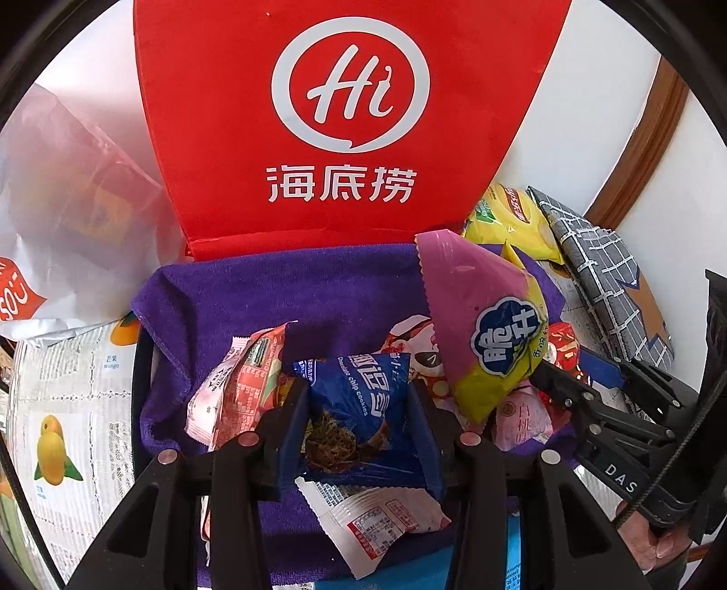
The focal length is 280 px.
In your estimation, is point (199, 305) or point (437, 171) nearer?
point (437, 171)

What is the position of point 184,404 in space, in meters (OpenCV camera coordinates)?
(-0.117, 0.059, 0.154)

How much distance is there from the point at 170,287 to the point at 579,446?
270 mm

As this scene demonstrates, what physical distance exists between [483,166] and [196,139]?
18.3 centimetres

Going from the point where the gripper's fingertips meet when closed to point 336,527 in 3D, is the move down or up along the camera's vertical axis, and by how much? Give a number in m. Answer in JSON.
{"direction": "down", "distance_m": 0.075}

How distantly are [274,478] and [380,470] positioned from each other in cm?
5.2

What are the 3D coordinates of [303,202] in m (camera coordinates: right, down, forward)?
(-0.036, -0.074, 0.170)

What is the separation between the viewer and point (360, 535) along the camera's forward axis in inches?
4.19

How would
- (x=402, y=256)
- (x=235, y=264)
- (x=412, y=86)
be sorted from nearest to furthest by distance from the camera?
1. (x=412, y=86)
2. (x=235, y=264)
3. (x=402, y=256)

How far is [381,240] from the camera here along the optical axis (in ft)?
0.690

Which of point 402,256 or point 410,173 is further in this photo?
point 402,256

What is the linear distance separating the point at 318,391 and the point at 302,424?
0.018m

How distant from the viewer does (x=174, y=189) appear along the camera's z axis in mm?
132

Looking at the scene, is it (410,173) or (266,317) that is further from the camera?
(266,317)

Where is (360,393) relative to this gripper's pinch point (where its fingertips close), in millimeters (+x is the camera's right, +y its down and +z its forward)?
(1, -3, -22)

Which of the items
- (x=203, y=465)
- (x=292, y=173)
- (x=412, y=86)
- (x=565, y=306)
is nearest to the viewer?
(x=203, y=465)

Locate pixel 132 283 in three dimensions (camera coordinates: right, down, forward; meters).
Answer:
(-0.174, -0.024, 0.163)

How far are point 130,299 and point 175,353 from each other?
0.231 feet

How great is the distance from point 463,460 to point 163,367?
185mm

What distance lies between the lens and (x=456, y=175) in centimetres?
16.7

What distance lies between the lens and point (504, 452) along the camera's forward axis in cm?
7.2

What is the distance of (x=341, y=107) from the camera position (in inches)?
4.64

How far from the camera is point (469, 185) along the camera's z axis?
175mm

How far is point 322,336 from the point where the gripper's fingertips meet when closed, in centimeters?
7.7

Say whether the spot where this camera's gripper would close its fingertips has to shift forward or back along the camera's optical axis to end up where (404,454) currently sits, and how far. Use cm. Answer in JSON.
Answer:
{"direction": "back", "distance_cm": 2.7}

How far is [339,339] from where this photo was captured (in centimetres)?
20.1

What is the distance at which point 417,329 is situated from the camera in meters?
0.173
